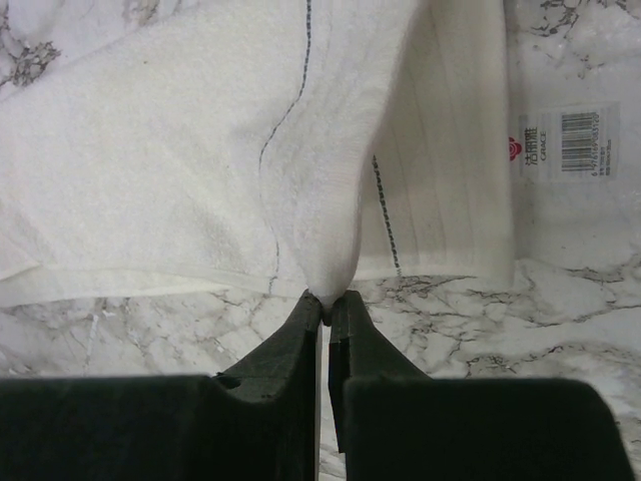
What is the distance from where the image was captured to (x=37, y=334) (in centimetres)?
48.0

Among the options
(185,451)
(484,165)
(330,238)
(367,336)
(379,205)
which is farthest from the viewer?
(379,205)

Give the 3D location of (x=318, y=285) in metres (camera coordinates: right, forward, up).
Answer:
(0.000, 0.146, -0.015)

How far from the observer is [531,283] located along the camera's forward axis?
189mm

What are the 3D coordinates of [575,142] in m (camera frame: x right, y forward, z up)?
(0.100, 0.163, 0.038)

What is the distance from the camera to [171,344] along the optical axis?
1.164ft

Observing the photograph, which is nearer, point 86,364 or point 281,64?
point 281,64

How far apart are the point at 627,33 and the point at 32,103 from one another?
1.254 ft

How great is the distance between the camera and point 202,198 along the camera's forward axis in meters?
0.277

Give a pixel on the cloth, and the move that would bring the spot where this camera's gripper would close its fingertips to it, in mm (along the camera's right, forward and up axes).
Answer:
(175,170), offset (-96, 133, 63)

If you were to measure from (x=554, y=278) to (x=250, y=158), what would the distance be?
16.7 cm

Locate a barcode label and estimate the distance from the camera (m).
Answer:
(563, 140), 0.165 m

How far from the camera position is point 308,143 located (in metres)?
0.211

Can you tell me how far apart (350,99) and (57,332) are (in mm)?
411

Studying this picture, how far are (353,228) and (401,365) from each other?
83 millimetres

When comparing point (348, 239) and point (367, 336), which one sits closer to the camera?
point (367, 336)

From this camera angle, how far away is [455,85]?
0.179 metres

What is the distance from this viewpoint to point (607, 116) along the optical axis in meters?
0.155

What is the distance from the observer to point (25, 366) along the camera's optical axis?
528 mm
